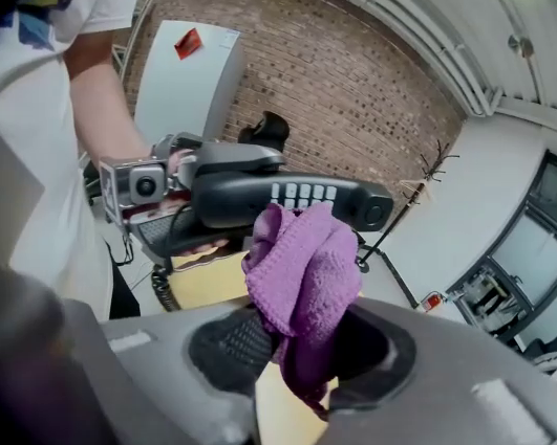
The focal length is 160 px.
Is the spot at <295, 165> in excess of 310 centimeters from the lens? Answer yes or no.
Answer: no
Is the spot at <371, 131> in excess of 200 centimeters from the lens? Answer yes or no.
Answer: no
Is the spot at <390, 240> in excess of 300 centimeters from the lens? Answer yes or no.
Answer: no
Is the spot at <220, 103> in excess of 200 centimeters from the lens? Answer yes or no.
Answer: no
Is the spot at <282, 114> in excess of 170 centimeters from the lens? Answer yes or no.
Answer: no
Is the spot at <412, 169> in excess of 300 centimeters from the lens? Answer yes or no.
Answer: no
Depth reading at the spot at <314, 152>?
Answer: approximately 150 centimeters
How far is the spot at <412, 169> away from the spot at <282, 114>?
Answer: approximately 172 centimeters
